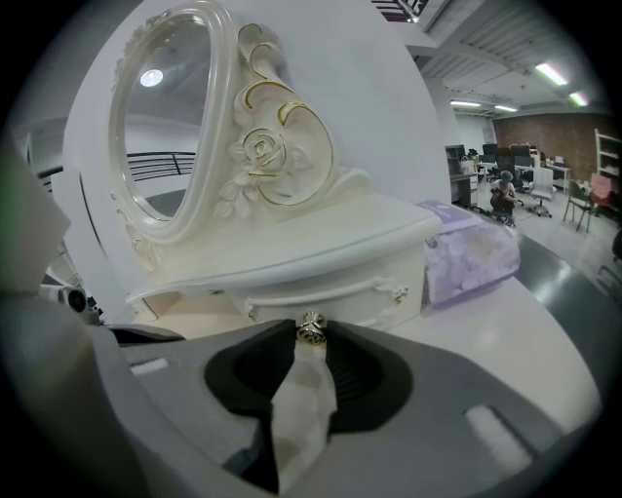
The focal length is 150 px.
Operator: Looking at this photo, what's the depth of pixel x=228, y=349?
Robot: around 5.2 centimeters
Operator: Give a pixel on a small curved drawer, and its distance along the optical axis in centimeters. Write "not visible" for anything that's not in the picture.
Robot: x=330, y=293, 10.2 centimeters
